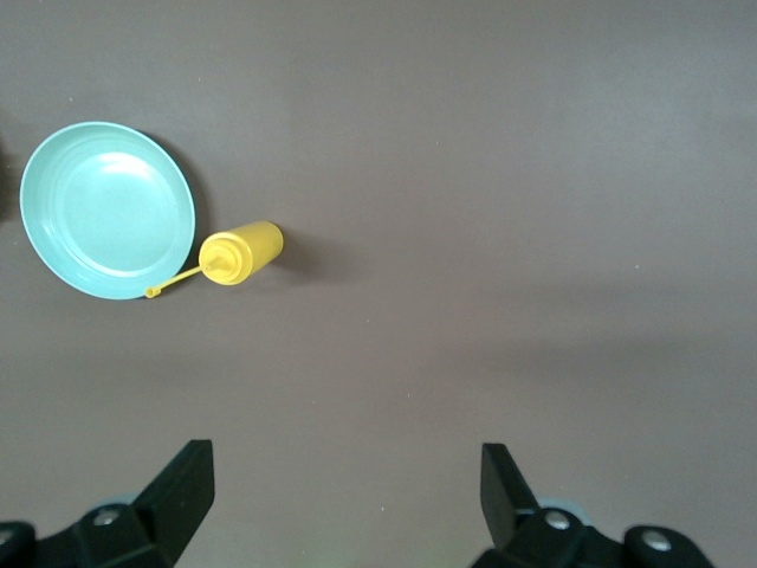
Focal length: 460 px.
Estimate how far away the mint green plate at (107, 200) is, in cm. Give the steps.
Physical size ≈ 19.3 cm
Edge pixels: (57, 131), (155, 285)
Size in the image = √((155 − 57)² + (285 − 131)²) = 183 px
Distance = focal length × physical size ÷ size in the image = 460 × 19.3 ÷ 183 = 48.5 cm
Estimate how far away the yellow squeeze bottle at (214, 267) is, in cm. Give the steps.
Physical size ≈ 4.0 cm
Edge pixels: (207, 239), (219, 283)
Size in the image = √((219 − 207)² + (283 − 239)²) = 46 px
Distance = focal length × physical size ÷ size in the image = 460 × 4.0 ÷ 46 = 40.0 cm
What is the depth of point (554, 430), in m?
0.586
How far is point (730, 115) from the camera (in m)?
0.499
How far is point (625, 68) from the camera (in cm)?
49.0
